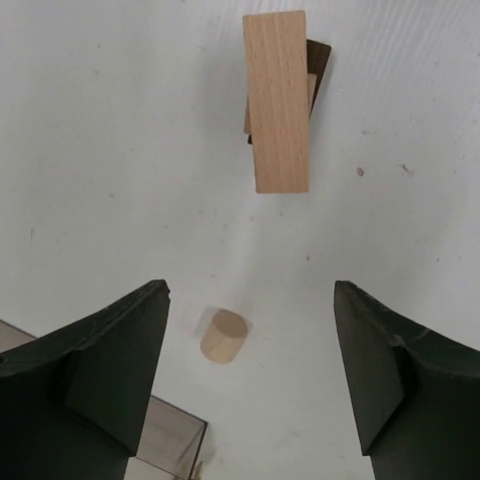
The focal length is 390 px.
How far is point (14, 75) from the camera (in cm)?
25.2
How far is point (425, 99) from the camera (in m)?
0.224
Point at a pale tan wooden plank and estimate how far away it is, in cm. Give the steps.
Pixel: (275, 35)
Edges: (249, 103), (306, 101)
Apparent span = √((306 − 249)² + (103 − 101)²) = 57 px
True span ≈ 2.4 cm
Depth = focal length × true span ÷ apparent span = 390 × 2.4 ÷ 57 = 16.4 cm
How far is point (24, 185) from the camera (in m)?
0.287
